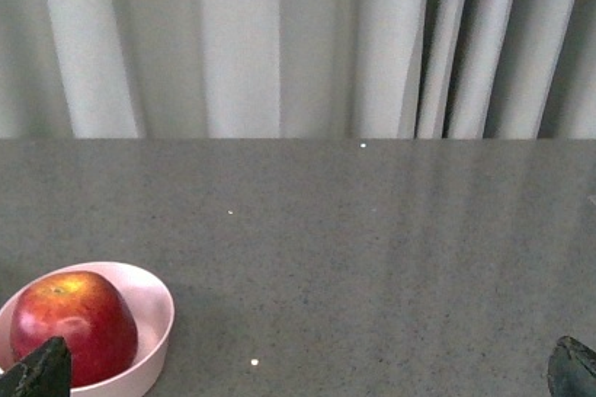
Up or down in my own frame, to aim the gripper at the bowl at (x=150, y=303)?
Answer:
down
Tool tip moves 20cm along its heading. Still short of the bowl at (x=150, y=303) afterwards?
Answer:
yes
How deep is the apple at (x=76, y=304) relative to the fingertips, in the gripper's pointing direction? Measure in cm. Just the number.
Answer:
20.4
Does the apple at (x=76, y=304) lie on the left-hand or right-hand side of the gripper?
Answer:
left
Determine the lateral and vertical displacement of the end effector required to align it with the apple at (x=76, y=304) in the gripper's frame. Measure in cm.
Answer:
left by 12.2 and down by 14.9
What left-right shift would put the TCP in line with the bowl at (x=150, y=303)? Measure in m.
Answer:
left by 0.090
